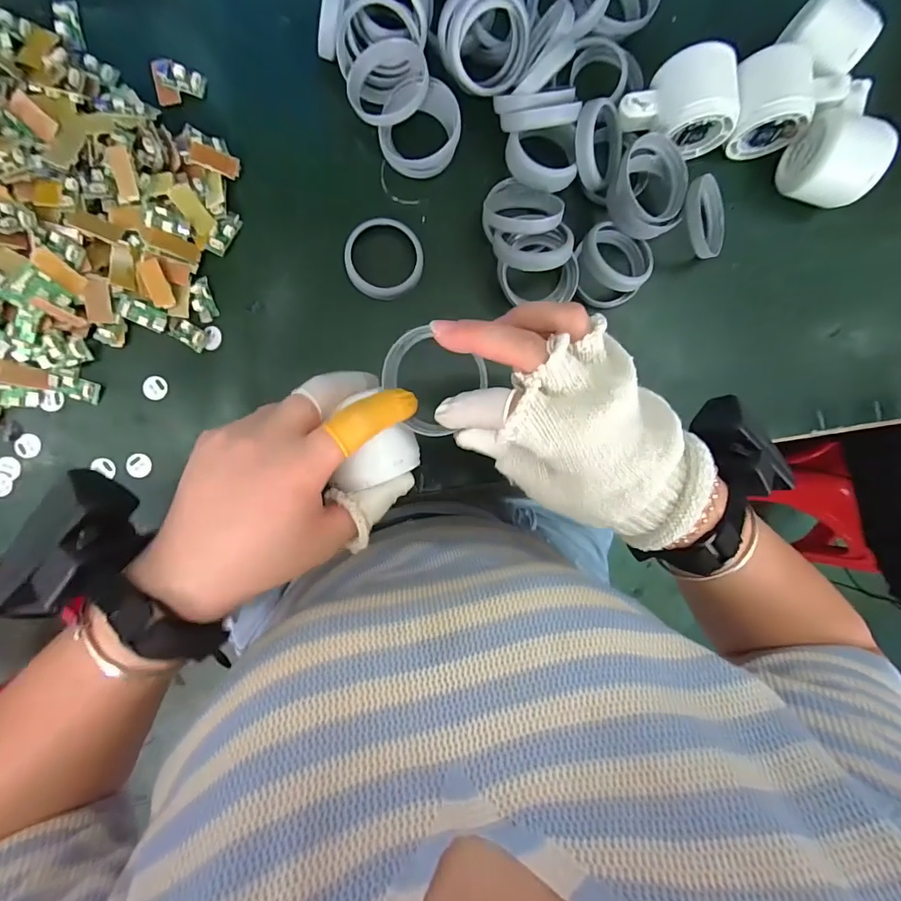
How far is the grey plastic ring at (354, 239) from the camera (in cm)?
34.5
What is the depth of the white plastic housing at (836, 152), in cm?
35.3
